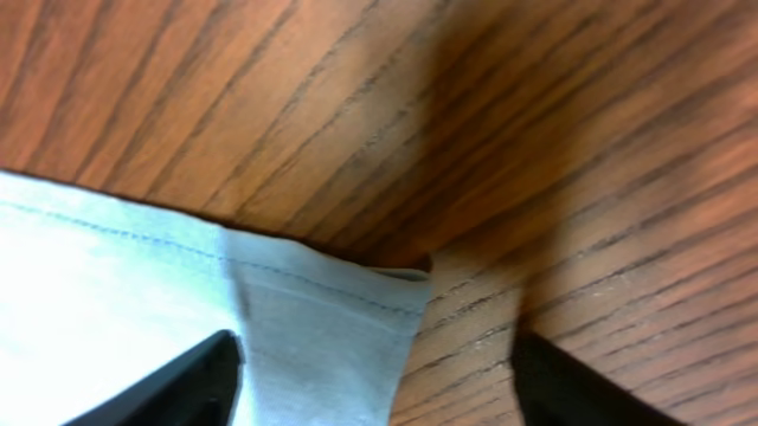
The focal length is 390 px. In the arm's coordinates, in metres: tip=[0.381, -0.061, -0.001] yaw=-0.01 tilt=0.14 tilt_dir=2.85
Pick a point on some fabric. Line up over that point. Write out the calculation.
Fabric: at (130, 277)
Going straight down, the gripper lands at: (378, 333)
Gap right in the image ≈ -0.071 m
Gap up in the image ≈ 0.009 m
Image right, in the arm's axes = (cos(yaw), sin(yaw)) = (cos(-0.01), sin(-0.01)) = (1.000, -0.010)
Image up, in the arm's axes = (-sin(yaw), cos(yaw)) = (0.010, 1.000)
Move = gap right × image right + gap up × image up = -0.071 × (1.000, -0.010) + 0.009 × (0.010, 1.000) = (-0.071, 0.010) m
Goal = tip + move = (0.381, -0.061) + (-0.071, 0.010) = (0.310, -0.051) m
Length of the move = √((-0.071)² + 0.010²) = 0.072 m
Lined up before the move (within 0.02 m)? 0.072 ≥ 0.02, so no
